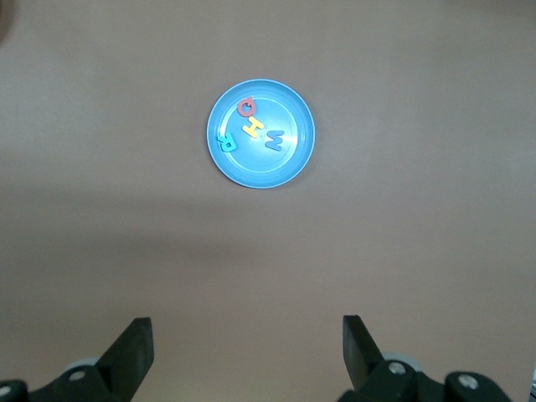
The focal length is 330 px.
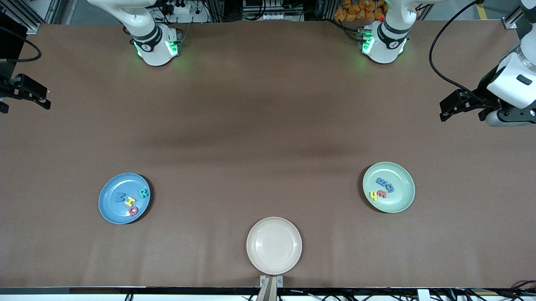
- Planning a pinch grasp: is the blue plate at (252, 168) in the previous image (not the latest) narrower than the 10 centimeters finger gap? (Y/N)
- N.
